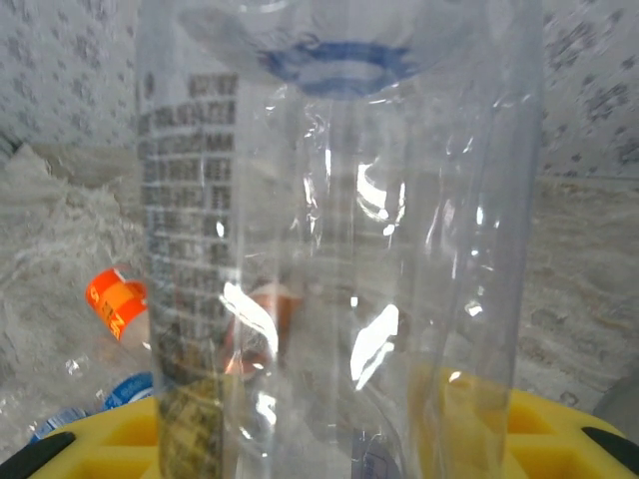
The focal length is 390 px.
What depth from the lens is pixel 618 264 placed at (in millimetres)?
420

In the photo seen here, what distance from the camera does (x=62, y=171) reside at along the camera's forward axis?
64.9cm

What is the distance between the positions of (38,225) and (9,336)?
18.0 centimetres

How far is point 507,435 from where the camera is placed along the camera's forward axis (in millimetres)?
62

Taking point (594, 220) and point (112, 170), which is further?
point (112, 170)

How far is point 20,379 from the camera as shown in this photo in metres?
0.454

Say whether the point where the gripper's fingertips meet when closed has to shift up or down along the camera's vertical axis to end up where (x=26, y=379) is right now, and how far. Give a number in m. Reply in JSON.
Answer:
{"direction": "down", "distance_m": 0.129}

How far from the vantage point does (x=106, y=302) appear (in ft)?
1.382

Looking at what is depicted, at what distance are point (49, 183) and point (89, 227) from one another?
14.7cm

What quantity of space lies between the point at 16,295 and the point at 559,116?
723 millimetres

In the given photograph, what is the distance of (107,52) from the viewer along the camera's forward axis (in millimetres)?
511

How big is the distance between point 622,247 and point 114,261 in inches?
24.59

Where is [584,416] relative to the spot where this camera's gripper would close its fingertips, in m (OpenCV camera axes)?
(0.044, -0.005, -0.027)

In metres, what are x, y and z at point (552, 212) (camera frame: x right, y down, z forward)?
(0.280, -0.034, 0.468)

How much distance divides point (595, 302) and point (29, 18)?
75.1cm

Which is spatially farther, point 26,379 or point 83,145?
point 83,145

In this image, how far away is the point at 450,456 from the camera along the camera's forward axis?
65 mm

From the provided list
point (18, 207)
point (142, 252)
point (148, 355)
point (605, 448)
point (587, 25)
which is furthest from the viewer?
point (18, 207)

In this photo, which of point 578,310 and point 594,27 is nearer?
point 594,27

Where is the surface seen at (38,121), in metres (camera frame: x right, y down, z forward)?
(-0.493, -0.208, 0.674)

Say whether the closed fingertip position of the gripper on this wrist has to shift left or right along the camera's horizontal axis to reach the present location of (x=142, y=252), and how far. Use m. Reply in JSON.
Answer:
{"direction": "left", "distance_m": 0.244}

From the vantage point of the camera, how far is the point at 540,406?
0.227ft

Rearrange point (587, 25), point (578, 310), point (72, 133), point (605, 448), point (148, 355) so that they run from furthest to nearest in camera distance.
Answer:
point (72, 133), point (148, 355), point (578, 310), point (587, 25), point (605, 448)

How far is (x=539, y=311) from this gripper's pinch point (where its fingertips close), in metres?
0.390

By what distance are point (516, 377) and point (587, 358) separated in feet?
0.235

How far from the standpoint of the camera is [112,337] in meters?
0.465

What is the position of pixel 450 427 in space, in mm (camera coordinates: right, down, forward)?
(21, 31, 64)
